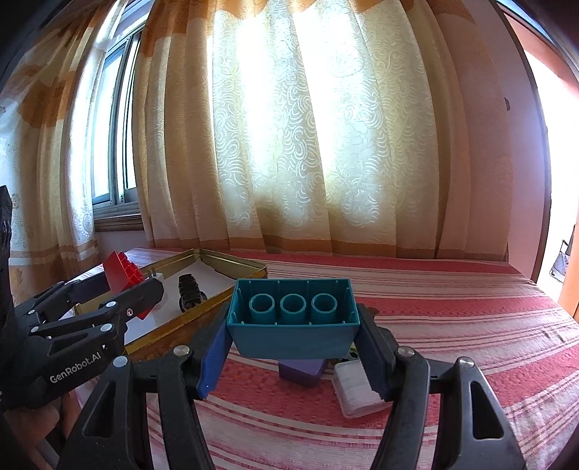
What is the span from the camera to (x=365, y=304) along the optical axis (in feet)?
1.039

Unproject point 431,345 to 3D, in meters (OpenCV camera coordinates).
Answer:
(0.169, 0.117, 0.211)

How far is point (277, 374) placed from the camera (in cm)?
19.9

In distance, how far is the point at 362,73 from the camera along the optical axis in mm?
336

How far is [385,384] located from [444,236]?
19.71 inches

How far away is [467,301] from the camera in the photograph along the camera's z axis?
28.1 centimetres

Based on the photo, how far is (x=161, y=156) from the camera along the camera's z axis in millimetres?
491

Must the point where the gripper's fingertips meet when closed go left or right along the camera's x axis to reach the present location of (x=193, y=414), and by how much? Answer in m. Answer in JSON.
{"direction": "left", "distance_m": 0.028}

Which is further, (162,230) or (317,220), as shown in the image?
(162,230)

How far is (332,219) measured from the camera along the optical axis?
49.5 centimetres

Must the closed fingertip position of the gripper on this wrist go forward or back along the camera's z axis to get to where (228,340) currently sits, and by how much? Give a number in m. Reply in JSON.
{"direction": "back", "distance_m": 0.032}

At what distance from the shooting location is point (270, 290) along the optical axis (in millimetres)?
117

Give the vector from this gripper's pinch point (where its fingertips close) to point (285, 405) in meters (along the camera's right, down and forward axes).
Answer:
(-0.007, 0.102, 0.033)

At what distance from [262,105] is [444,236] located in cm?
52.5

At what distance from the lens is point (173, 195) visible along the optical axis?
52.8cm

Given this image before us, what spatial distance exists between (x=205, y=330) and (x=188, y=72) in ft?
2.058

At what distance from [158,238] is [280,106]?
522 millimetres

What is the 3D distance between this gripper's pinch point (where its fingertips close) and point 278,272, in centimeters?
31.3

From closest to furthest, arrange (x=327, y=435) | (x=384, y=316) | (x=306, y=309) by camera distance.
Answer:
(x=306, y=309)
(x=327, y=435)
(x=384, y=316)

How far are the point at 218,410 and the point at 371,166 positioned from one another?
0.469 meters

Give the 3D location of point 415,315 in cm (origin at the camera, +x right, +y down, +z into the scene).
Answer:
(17.8, 9.5, 27.4)

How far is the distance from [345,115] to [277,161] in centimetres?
18.3

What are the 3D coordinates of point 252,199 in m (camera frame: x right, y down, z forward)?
(-0.093, -0.117, 0.506)

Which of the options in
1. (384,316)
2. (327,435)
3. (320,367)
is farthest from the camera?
(384,316)

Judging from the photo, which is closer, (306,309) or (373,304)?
(306,309)

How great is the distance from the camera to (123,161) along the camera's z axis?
2.422ft
